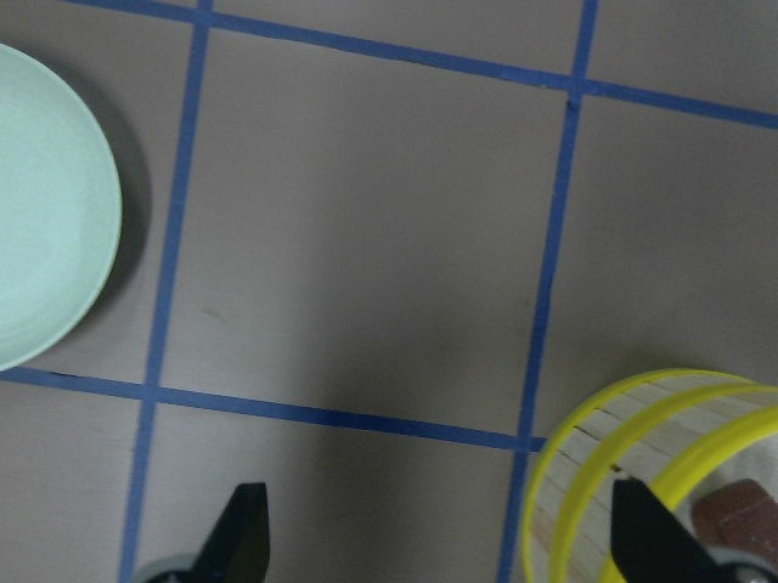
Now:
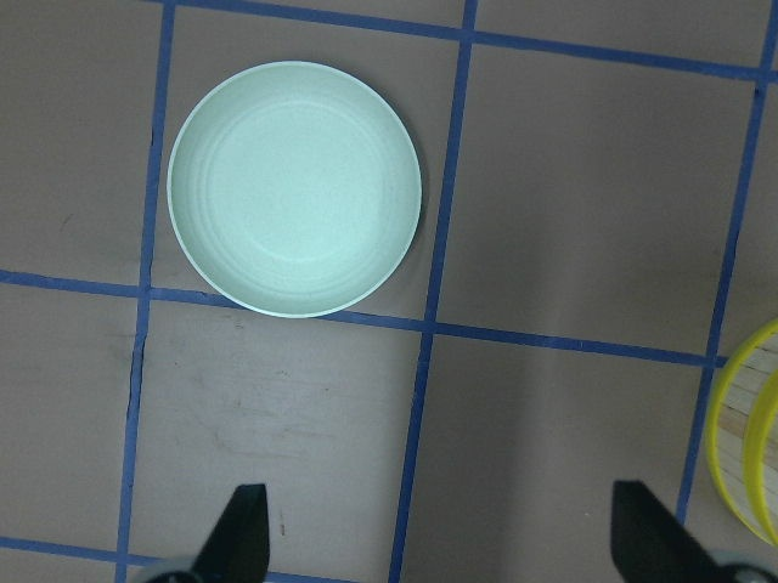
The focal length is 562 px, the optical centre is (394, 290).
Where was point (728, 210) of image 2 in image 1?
[540, 248]
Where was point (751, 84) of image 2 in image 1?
[562, 95]
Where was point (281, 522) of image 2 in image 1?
out of view
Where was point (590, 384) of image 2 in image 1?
[367, 472]
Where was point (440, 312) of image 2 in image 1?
[166, 375]
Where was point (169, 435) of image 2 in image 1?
out of view
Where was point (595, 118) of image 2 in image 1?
[369, 129]
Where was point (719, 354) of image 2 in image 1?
[533, 434]
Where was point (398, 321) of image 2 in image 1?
[107, 384]
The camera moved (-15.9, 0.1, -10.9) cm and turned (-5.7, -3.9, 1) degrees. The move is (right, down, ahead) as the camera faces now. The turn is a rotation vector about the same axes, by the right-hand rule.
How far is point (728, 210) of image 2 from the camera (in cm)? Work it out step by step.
In image 1: (540, 248)
Lens distortion: small
Corrected for the turn = (540, 248) rotated by (5.7, 3.9, -1) degrees = (583, 187)
Parallax in x = 583 − 728 = -145 px
Pixels from centre = 583 − 394 = 189 px
Depth = (focal length × move right − pixels from centre × move ahead) / parallax = (562 × (-15.9) − 189 × (-10.9)) / (-145) = (-8935.8 − (-2060.1)) / (-145) = -6875.7 / (-145) = 47.4 cm
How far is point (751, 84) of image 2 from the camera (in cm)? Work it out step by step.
In image 1: (562, 95)
Lens distortion: small
Corrected for the turn = (562, 95) rotated by (5.7, 3.9, -1) degrees = (609, 21)
Parallax in x = 609 − 751 = -142 px
Pixels from centre = 609 − 394 = 215 px
Depth = (focal length × move right − pixels from centre × move ahead) / parallax = (562 × (-15.9) − 215 × (-10.9)) / (-142) = (-8935.8 − (-2343.5)) / (-142) = -6592.3 / (-142) = 46.4 cm
